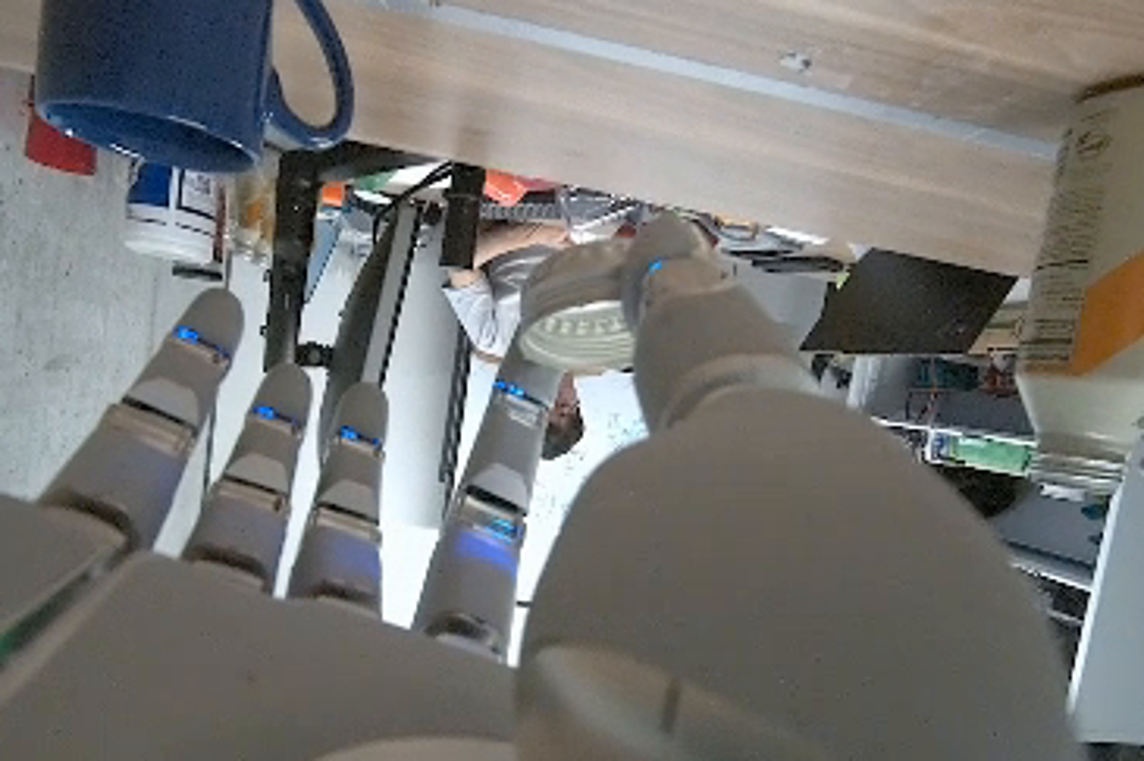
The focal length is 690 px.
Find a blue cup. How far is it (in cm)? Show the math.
Position in the image: (164, 17)
Endpoints: (39, 18), (330, 18)
Apparent size = 330 − 39 = 291 px
Real size ≈ 11.0 cm
Depth = focal length × real size ÷ apparent size = 690 × 11.0 ÷ 291 = 26.1 cm
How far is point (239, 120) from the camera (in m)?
0.265
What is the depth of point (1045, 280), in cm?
35.4
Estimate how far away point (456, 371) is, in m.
2.226
